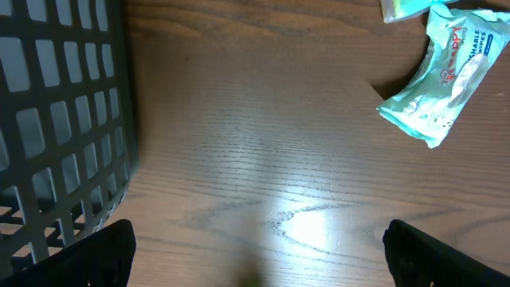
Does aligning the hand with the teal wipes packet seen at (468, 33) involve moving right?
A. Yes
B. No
A

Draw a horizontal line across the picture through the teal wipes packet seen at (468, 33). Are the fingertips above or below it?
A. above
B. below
B

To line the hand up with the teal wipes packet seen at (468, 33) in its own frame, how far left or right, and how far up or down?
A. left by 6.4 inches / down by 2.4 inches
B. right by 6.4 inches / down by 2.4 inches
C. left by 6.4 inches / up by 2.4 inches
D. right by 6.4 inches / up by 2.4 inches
D

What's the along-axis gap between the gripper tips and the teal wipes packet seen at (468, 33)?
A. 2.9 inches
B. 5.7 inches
B

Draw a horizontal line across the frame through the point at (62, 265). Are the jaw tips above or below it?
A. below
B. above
B

